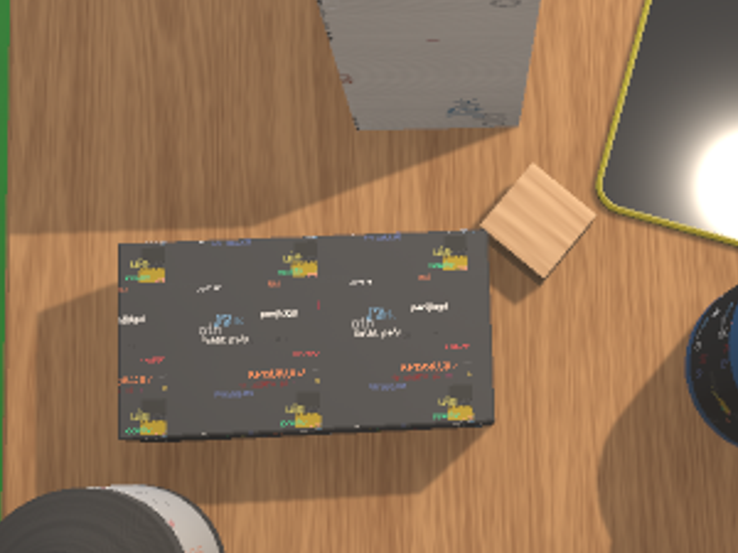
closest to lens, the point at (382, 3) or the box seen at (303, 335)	the point at (382, 3)
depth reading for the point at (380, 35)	51.6 cm
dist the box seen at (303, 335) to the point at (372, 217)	8.9 cm
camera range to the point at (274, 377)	58.4 cm
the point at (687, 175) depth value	64.7 cm
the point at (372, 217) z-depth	66.0 cm
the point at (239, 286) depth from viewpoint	58.7 cm
